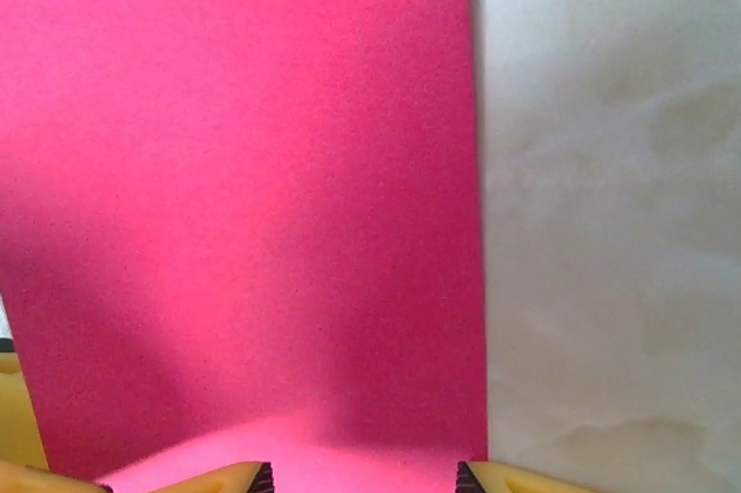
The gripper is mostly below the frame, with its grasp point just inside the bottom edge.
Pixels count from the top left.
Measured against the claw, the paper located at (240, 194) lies left.
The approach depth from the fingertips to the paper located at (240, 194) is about 2.2 cm.
